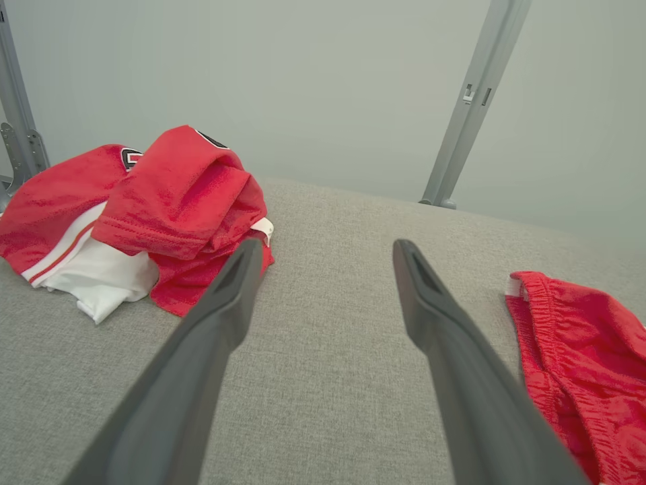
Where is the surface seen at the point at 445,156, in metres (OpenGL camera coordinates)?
(0.275, 0.194, -0.736)

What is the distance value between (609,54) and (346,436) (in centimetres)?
81.4

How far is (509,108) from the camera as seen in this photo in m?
0.672

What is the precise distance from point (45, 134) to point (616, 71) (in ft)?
4.198

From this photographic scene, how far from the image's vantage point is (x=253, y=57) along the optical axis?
2.119 ft

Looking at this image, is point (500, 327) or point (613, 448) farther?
point (500, 327)

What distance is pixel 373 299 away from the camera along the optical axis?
0.293m

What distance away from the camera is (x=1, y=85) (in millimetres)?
701

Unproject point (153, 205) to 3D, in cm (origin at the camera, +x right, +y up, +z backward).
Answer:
(-11.3, 2.5, -21.7)

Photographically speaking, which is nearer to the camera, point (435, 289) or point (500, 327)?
point (435, 289)

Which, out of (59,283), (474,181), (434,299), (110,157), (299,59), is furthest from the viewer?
(474,181)

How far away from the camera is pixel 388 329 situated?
0.888 feet

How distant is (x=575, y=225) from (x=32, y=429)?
1025 mm

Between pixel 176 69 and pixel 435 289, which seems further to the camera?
pixel 176 69

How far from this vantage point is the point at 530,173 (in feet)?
2.450

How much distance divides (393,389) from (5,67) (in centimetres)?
101.5

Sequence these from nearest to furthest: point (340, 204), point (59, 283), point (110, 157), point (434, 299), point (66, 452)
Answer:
point (434, 299) < point (66, 452) < point (59, 283) < point (110, 157) < point (340, 204)

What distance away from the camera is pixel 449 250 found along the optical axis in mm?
374

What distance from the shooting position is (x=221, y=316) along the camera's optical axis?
0.252 feet

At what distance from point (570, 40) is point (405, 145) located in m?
0.351

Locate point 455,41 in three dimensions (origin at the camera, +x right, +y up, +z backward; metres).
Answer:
(0.251, 0.379, -0.602)

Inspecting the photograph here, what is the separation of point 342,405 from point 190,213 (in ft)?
0.560

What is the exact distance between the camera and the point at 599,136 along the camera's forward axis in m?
0.683
